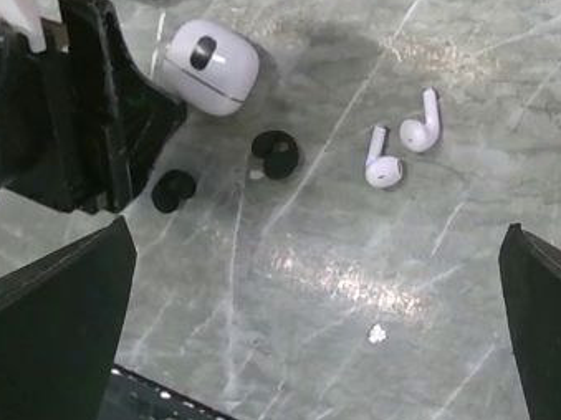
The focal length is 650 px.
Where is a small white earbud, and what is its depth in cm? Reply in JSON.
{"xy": [384, 169], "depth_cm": 31.8}
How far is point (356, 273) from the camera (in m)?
0.33
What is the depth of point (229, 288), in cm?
36.1
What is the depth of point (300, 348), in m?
0.34
